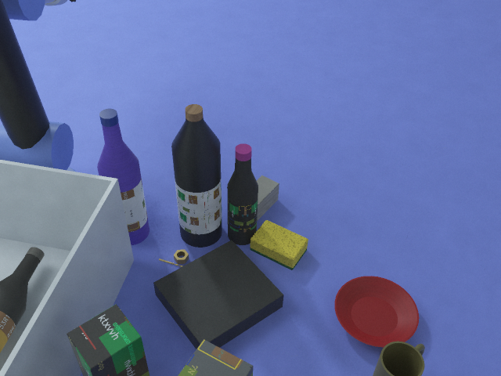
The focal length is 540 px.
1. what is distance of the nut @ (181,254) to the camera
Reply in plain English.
Close to 1081 millimetres.
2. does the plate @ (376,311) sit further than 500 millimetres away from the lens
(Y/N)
Y
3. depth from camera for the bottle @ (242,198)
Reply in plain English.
Approximately 1015 millimetres.
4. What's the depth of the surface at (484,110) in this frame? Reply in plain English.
About 1477 millimetres from the camera.
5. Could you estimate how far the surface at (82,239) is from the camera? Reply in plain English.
822 millimetres, roughly.
